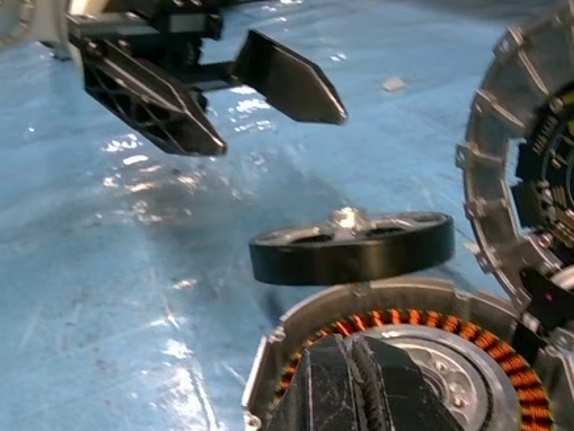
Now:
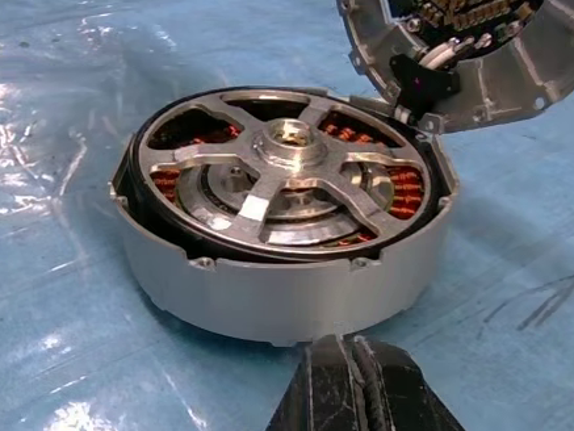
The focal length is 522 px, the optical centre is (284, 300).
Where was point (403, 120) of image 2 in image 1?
[532, 328]
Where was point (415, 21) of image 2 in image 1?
[547, 238]
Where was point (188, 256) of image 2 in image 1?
out of view
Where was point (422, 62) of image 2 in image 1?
[554, 280]
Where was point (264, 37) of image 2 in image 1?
[394, 158]
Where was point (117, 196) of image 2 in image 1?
[247, 416]
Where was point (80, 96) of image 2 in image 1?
[220, 235]
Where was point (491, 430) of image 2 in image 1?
out of view
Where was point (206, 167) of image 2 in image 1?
hidden
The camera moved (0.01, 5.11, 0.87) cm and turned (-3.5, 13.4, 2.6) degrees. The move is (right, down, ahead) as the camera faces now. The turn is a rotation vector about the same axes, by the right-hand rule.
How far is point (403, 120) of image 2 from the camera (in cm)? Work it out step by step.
Match in image 1: (532, 328)
Lens distortion: small
Corrected for the turn = (532, 328) rotated by (3.5, -13.4, -2.6) degrees = (395, 287)
Parallax in y = 287 − 120 = 167 px
Pixels from centre = 287 − 300 = -13 px
Depth = (focal length × move down − pixels from centre × move ahead) ÷ parallax = (522 × 5.11 − (-13) × 0.87) ÷ 167 = (2667.42 − (-11.31)) ÷ 167 = 2678.73 ÷ 167 = 16.0 cm
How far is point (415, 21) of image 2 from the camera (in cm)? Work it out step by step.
Match in image 1: (547, 238)
Lens distortion: small
Corrected for the turn = (547, 238) rotated by (3.5, -13.4, -2.6) degrees = (406, 203)
Parallax in y = 203 − 21 = 182 px
Pixels from centre = 203 − 300 = -97 px
Depth = (focal length × move down − pixels from centre × move ahead) ÷ parallax = (522 × 5.11 − (-97) × 0.87) ÷ 182 = (2667.42 − (-84.39)) ÷ 182 = 2751.81 ÷ 182 = 15.1 cm
